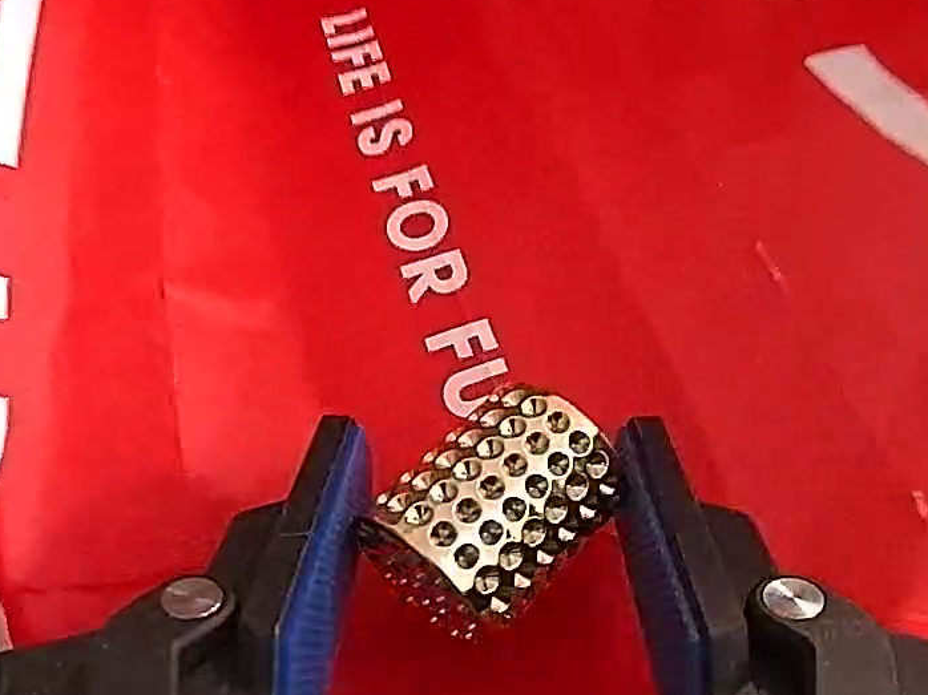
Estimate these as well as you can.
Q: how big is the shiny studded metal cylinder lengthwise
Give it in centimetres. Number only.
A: 3.5
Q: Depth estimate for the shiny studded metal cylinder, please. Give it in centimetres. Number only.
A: 9.9
